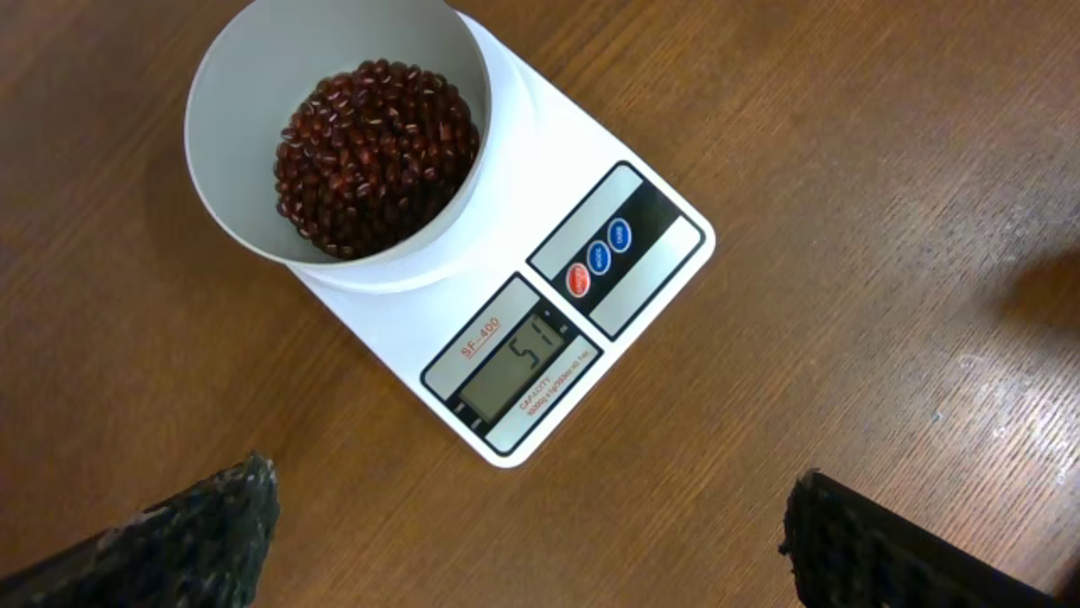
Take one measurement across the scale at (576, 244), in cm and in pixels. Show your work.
Real size ≈ 15.0 cm
Opposite edges: (385, 363), (596, 124)
Size in the image = √((596 - 385)² + (363 - 124)²) = 319 px
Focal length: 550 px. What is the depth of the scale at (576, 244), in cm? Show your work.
Depth = focal length × real size / size in the image = 550 × 15.0 / 319 = 25.9 cm
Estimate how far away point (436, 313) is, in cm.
25.4
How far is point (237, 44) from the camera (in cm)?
21.8
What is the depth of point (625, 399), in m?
0.266
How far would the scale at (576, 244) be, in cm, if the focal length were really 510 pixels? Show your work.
Depth = focal length × real size / size in the image = 510 × 15.0 / 319 = 24.0 cm
